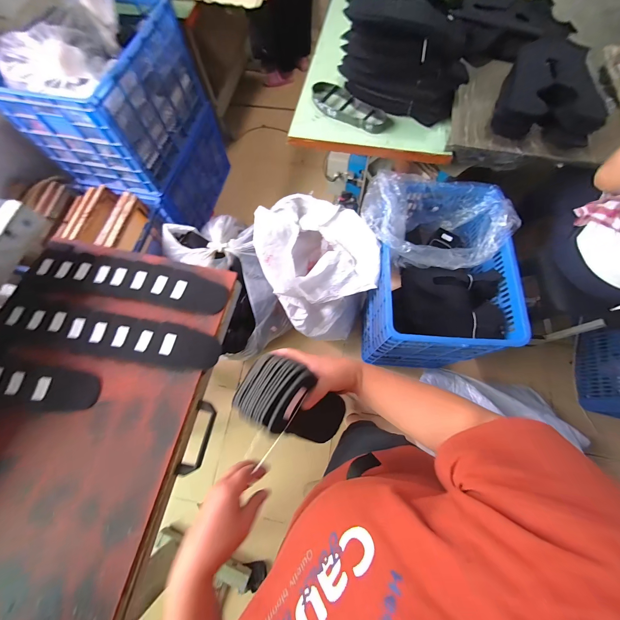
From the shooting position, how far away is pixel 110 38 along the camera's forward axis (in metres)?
1.013

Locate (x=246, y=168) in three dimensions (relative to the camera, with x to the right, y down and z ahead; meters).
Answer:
(-0.456, -1.014, 1.879)

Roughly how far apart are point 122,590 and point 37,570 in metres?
0.156

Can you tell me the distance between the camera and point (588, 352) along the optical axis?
123.1 centimetres

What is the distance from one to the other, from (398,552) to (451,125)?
1.013 m

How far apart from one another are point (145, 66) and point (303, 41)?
1.341 m

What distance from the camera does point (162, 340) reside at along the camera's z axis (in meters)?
0.556

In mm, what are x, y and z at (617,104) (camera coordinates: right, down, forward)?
(913, -609, 779)

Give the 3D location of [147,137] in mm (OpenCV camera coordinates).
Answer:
(-669, -711, 1082)

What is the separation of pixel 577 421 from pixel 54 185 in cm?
261.6

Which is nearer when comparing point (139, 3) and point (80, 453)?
point (80, 453)

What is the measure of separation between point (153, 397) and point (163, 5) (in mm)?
1459

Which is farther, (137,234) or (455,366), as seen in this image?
(455,366)

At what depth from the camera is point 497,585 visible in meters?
0.154

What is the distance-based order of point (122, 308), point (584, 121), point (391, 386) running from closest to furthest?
point (391, 386) → point (122, 308) → point (584, 121)

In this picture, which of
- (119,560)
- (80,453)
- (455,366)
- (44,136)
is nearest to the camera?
(119,560)

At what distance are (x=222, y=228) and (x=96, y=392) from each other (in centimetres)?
89.3

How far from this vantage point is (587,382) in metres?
1.208

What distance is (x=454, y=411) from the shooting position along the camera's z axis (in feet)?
1.155

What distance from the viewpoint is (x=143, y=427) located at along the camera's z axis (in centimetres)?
51.3

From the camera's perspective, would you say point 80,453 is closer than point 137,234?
Yes

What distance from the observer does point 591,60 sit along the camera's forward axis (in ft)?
2.841

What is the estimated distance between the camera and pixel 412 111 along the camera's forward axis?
2.678ft
